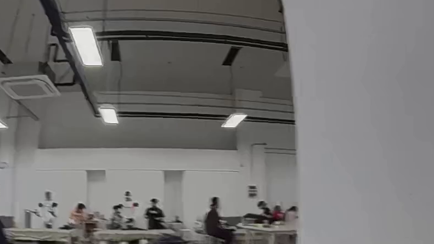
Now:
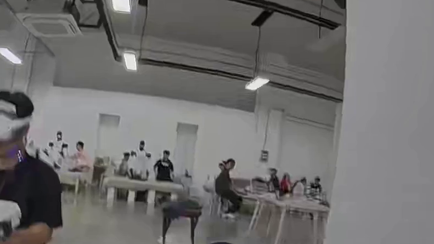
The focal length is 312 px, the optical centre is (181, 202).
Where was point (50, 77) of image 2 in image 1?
[35, 140]
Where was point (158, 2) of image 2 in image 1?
[129, 54]
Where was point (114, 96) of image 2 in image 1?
[99, 152]
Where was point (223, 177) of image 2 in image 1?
[212, 216]
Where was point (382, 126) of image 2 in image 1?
[330, 113]
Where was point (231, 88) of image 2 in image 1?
[211, 129]
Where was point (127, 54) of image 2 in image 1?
[105, 109]
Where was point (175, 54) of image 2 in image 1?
[152, 104]
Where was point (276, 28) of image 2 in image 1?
[246, 64]
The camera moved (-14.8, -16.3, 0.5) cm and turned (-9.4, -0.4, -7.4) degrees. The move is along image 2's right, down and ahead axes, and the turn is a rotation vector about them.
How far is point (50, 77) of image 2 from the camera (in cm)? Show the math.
Same point in image 1: (35, 140)
Lens distortion: too large to triangulate
Depth by eye: about 813.9 cm
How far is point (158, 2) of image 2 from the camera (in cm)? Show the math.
Same point in image 1: (129, 54)
Lens distortion: too large to triangulate
Depth by eye: about 721.3 cm
